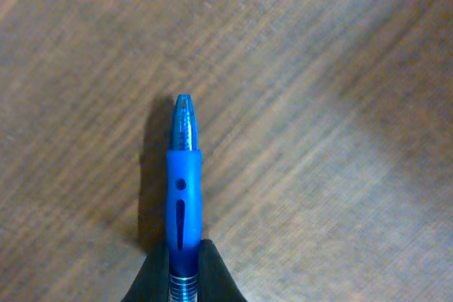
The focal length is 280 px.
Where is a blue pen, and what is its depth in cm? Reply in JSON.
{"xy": [183, 204], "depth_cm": 8.6}
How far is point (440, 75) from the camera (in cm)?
9.3
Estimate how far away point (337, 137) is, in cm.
9.5
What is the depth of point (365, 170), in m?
0.097
